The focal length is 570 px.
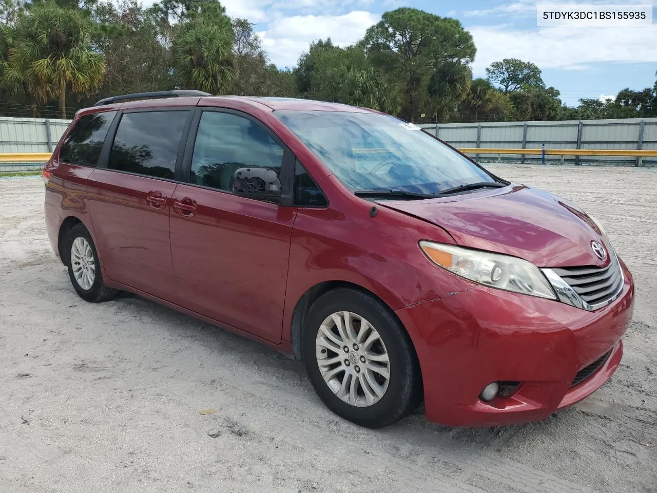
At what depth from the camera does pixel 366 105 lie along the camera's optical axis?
43312 millimetres

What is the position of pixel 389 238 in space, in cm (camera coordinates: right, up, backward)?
(30, 4, -278)

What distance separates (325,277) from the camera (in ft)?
9.86

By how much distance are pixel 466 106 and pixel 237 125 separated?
56.3 metres

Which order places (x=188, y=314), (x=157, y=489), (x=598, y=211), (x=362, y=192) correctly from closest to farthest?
(x=157, y=489) → (x=362, y=192) → (x=188, y=314) → (x=598, y=211)

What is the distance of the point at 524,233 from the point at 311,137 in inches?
53.7

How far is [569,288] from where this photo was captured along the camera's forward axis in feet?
8.79

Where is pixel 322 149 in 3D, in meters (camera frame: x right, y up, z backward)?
(-0.03, 0.57, -3.36)

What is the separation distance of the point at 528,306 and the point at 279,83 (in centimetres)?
4691

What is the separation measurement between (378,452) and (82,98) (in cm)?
3388

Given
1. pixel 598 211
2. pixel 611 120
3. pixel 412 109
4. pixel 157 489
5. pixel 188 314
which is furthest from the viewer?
pixel 412 109

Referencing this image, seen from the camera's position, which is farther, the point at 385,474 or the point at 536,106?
the point at 536,106

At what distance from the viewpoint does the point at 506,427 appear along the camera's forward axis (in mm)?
3039

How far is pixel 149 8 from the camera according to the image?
49.0 meters

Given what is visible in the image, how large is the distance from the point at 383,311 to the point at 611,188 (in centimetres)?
1327

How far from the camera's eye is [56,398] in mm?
3355

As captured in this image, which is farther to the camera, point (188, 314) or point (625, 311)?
point (188, 314)

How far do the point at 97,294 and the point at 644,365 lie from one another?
14.2ft

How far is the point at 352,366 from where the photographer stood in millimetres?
2994

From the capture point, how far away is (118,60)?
3572 cm

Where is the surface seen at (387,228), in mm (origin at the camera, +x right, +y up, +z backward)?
(290, 88, -2814)

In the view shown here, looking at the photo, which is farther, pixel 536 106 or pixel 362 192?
pixel 536 106

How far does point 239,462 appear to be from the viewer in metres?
2.72
